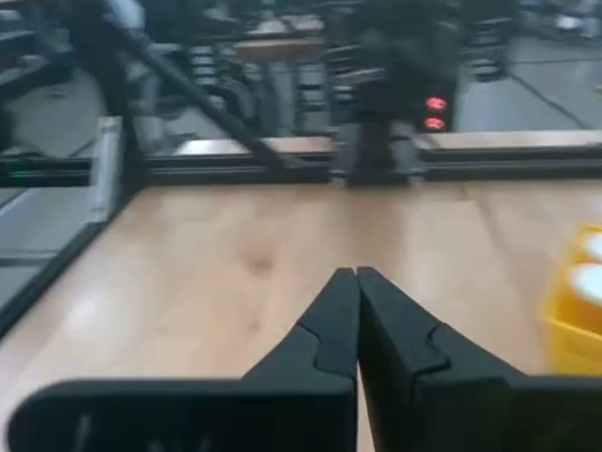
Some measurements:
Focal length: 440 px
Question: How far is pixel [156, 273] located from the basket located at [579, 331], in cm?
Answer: about 39.2 centimeters

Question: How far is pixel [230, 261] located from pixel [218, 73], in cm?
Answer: about 140.2 centimeters

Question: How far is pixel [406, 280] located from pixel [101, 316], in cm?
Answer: about 29.9 centimeters

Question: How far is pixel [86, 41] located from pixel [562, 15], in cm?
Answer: about 518.7 centimeters

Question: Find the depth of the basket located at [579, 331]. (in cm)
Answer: about 28.0 centimeters

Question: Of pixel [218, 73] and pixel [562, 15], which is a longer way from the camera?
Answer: pixel [562, 15]

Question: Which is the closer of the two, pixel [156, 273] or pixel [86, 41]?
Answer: pixel [156, 273]

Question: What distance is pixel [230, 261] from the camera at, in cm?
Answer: about 47.9 centimeters

